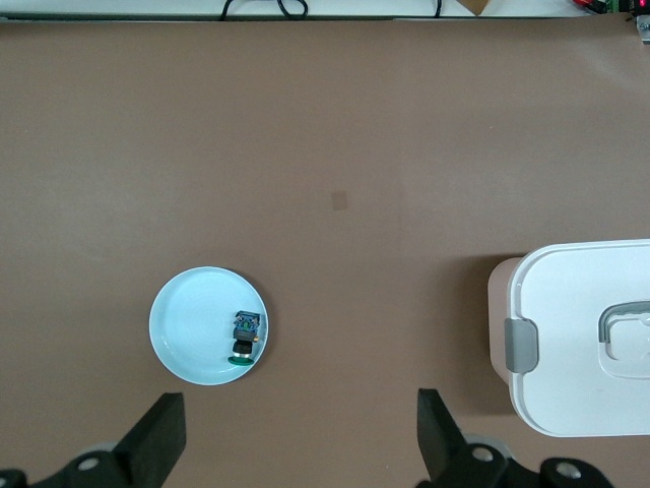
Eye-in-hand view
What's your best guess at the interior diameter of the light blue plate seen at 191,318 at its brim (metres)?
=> 0.174 meters
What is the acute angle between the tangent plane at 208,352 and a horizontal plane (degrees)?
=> 0 degrees
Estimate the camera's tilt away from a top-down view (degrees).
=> 1 degree
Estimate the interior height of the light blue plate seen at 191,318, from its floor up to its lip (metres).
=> 0.015 meters
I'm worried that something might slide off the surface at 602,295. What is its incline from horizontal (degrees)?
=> 1 degree
